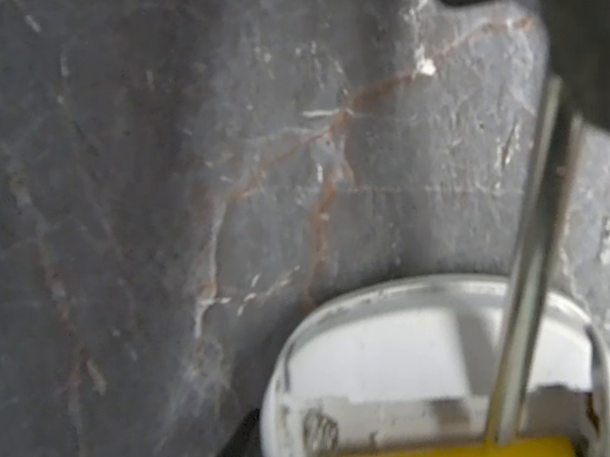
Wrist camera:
the point at (19, 222) z distance from camera:
4.4 in.
real distance the point at (399, 382) to the point at (19, 222):
2.8 in.
more distant of the point at (399, 382) / the point at (114, 329):
The point at (114, 329).
the point at (114, 329) / the point at (330, 170) distance:
1.9 in.
which nearer the point at (10, 108) or the point at (491, 36):
The point at (491, 36).
